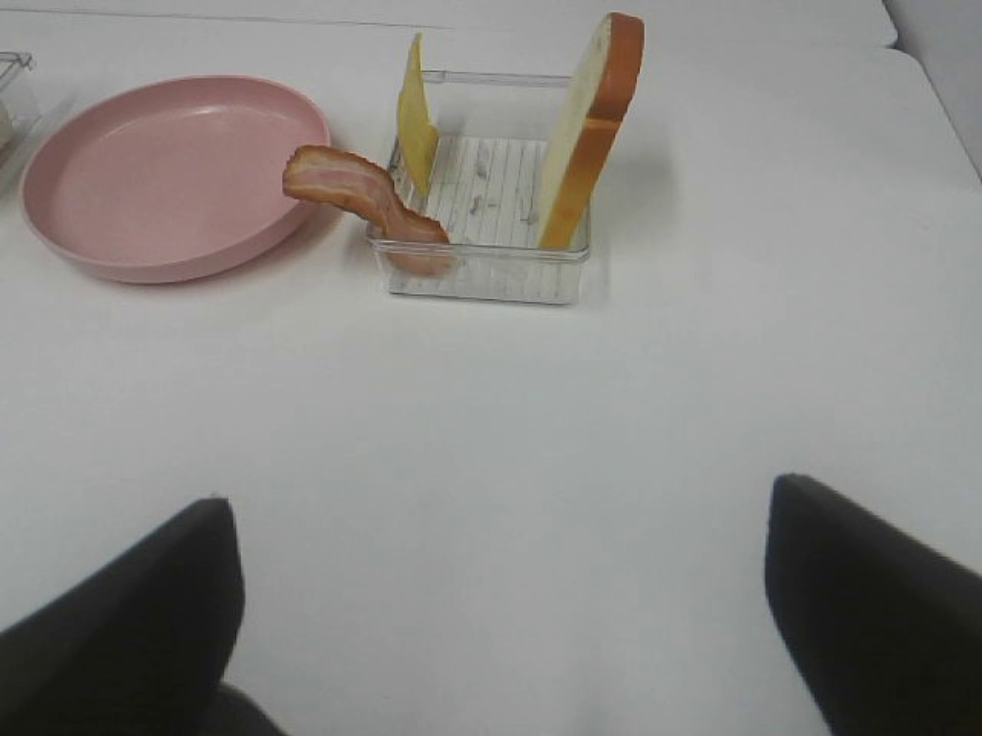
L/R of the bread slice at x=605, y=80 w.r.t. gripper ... right
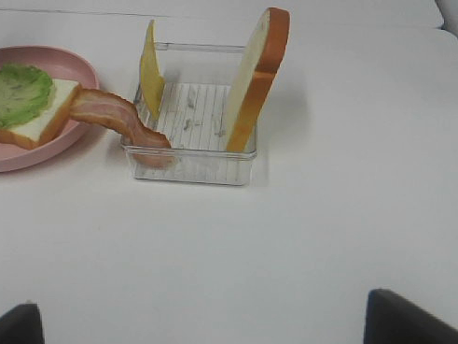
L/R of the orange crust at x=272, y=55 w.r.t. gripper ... right
